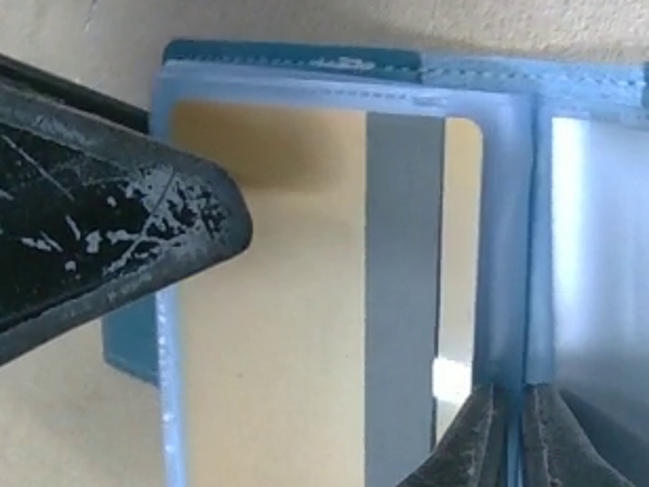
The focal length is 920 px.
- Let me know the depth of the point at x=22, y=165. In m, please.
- 0.125 m.
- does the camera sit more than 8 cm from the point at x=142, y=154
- Yes.
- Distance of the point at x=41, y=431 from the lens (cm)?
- 24.4 cm.
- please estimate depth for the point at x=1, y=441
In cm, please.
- 25.7 cm.
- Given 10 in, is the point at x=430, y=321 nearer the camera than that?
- Yes.
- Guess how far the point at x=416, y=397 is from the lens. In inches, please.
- 5.8 in.
